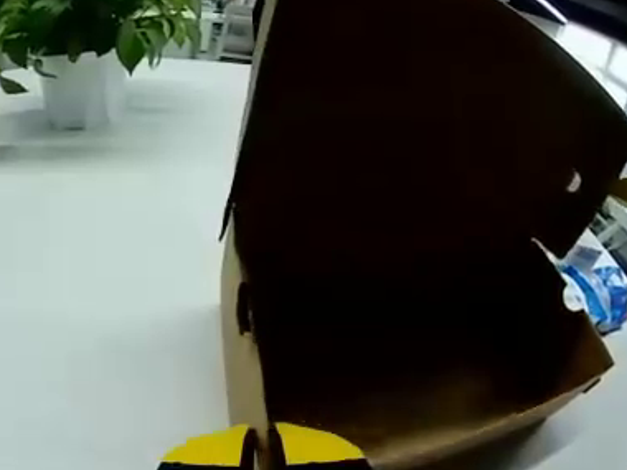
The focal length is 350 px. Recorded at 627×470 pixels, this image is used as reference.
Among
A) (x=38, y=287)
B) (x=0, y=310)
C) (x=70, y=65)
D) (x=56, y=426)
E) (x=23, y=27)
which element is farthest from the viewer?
(x=70, y=65)

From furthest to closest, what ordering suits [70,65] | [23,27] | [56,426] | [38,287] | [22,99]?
[22,99] > [70,65] > [23,27] > [38,287] > [56,426]

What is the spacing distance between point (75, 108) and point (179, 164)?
0.212m

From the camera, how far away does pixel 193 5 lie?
0.455m

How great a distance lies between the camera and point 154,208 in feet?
1.068

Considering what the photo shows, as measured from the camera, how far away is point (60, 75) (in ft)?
1.157

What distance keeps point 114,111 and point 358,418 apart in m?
0.539

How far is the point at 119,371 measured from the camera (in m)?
0.188

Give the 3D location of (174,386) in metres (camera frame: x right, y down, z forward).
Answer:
(-0.087, 0.096, 0.194)

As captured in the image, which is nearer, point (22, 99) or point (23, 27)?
point (23, 27)

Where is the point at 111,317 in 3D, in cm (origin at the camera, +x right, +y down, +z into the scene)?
(-14.6, 5.8, 21.7)

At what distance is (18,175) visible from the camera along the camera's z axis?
1.029ft

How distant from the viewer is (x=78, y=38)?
0.308 m

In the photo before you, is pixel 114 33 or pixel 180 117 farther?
pixel 180 117

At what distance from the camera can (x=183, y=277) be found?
0.267 m

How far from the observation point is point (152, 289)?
24.9cm

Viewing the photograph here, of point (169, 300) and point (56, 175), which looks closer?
point (169, 300)

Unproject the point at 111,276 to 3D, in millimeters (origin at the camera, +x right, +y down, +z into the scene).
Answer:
(-162, 31, 246)

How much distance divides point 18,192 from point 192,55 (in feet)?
9.806

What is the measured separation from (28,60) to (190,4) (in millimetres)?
265

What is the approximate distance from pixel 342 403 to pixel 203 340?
105 millimetres

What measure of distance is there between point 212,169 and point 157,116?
8.00 inches

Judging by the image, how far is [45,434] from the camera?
13.6 centimetres
